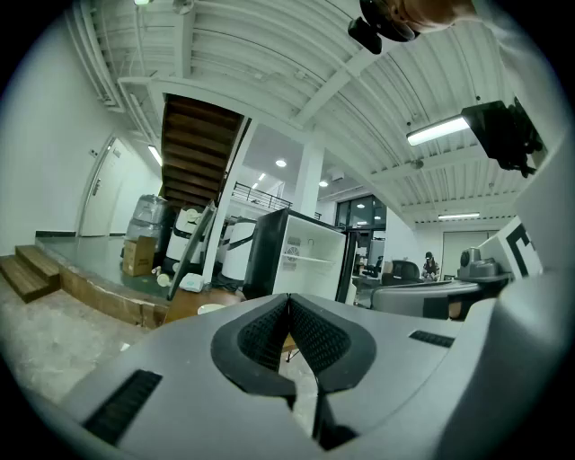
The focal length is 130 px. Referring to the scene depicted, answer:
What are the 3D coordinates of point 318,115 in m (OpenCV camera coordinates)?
(0.543, -2.105, 2.091)

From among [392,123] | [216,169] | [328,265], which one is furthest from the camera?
[216,169]

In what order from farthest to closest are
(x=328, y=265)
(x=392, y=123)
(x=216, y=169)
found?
(x=216, y=169) > (x=392, y=123) > (x=328, y=265)

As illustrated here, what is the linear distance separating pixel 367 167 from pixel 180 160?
4661 millimetres

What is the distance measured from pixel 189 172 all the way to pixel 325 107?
126.91 inches

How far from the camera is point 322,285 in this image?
95.0 centimetres

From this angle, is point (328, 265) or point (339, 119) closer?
point (328, 265)

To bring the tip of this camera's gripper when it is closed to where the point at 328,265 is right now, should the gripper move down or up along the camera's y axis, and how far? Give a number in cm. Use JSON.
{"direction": "down", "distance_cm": 21.8}

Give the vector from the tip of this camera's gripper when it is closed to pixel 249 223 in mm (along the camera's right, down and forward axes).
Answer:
(-625, -134, 1957)

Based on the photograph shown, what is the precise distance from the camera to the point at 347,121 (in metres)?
2.08

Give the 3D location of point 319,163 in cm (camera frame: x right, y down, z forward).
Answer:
(55.0, -119.5, 232.8)

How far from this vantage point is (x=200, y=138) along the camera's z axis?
2248 mm

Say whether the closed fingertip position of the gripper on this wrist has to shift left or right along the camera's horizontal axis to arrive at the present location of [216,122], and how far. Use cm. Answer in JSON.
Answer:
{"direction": "left", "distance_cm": 142.7}

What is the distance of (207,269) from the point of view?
151.0cm

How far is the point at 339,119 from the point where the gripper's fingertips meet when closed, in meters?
3.00

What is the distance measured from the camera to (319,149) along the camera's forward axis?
7.703 ft

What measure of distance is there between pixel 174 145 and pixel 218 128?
1075 mm

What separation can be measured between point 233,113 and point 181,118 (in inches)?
41.46

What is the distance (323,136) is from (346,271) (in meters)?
2.67

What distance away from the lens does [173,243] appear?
6.593 feet

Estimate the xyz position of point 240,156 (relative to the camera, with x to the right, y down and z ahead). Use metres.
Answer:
(-0.750, -1.102, 1.896)

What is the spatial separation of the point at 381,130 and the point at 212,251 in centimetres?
352.8

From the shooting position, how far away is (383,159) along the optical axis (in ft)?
9.08

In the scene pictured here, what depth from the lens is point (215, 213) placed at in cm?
155.6

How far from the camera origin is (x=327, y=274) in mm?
947

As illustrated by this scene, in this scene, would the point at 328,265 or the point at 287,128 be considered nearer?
the point at 328,265

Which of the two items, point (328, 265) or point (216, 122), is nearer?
point (328, 265)
